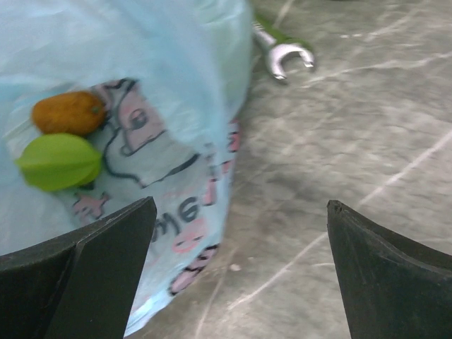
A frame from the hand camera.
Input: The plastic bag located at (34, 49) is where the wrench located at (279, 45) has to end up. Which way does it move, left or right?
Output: left
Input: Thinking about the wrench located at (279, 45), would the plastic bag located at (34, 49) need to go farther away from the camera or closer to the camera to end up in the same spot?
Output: farther
